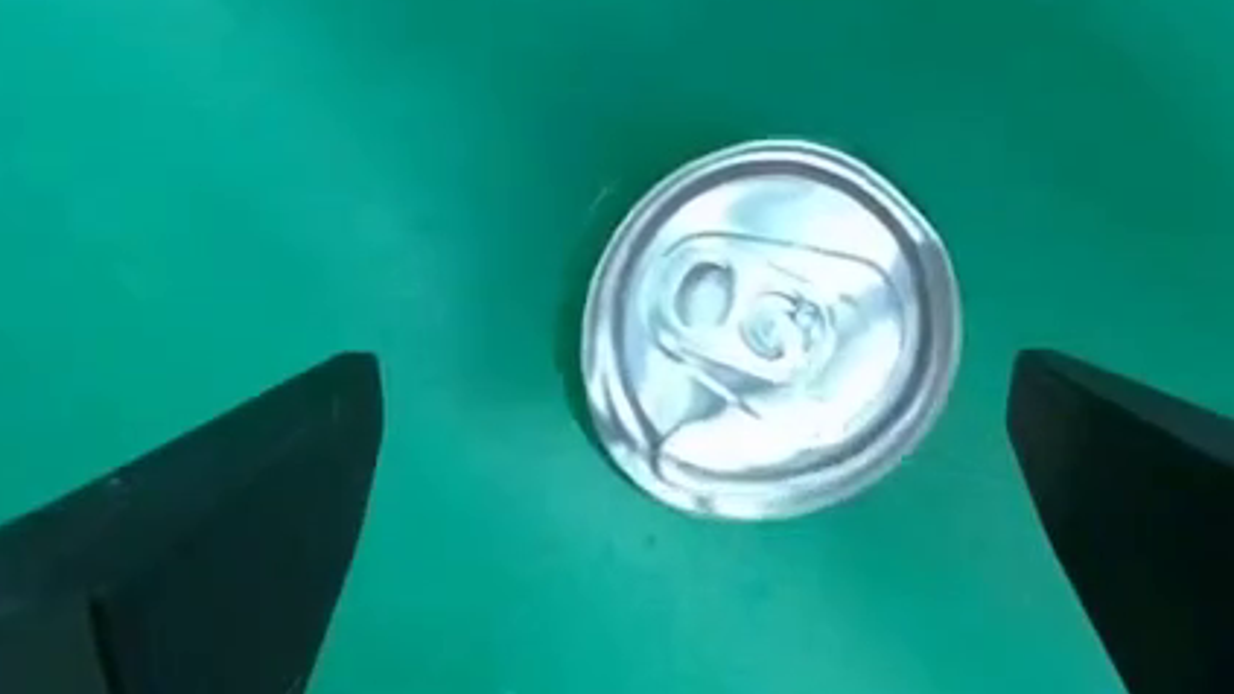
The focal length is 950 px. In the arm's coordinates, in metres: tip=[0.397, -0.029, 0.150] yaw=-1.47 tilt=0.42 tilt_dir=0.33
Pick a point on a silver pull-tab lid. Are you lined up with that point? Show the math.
Silver pull-tab lid: pixel (771, 330)
Spot straight below the gripper: (719, 374)
Offset right in the image ≈ 0.007 m
Offset up in the image ≈ 0.006 m
Image right, in the arm's axes = (cos(yaw), sin(yaw)) = (cos(-1.47), sin(-1.47)) = (0.101, -0.995)
Image up, in the arm's axes = (-sin(yaw), cos(yaw)) = (0.995, 0.101)
Move = offset right × image right + offset up × image up = 0.007 × (0.101, -0.995) + 0.006 × (0.995, 0.101) = (0.007, -0.006) m
Goal = tip + move = (0.397, -0.029) + (0.007, -0.006) = (0.404, -0.035) m
Distance to move = √(0.007² + (-0.006)²) = 0.009 m
Lined up (within 0.02 m)? 0.009 < 0.02, so yes
